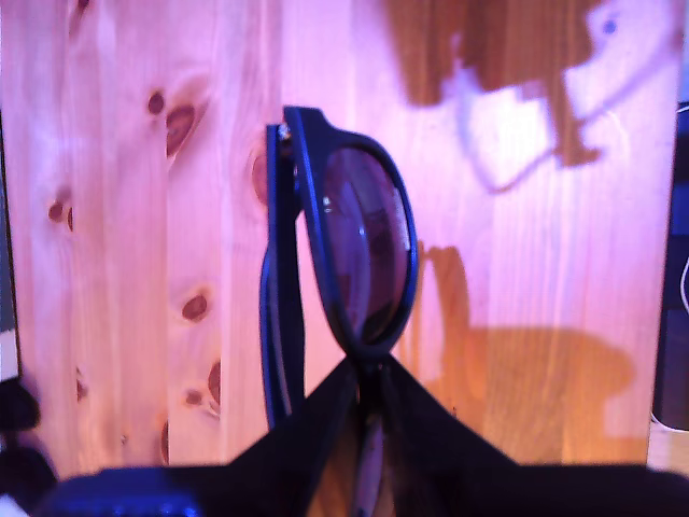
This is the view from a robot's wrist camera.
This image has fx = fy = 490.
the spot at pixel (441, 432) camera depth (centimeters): 8.9
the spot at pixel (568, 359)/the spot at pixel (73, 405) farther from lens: spot at pixel (73, 405)
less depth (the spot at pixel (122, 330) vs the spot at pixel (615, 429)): spot at pixel (615, 429)
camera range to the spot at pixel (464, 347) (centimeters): 29.4
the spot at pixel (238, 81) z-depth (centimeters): 33.2
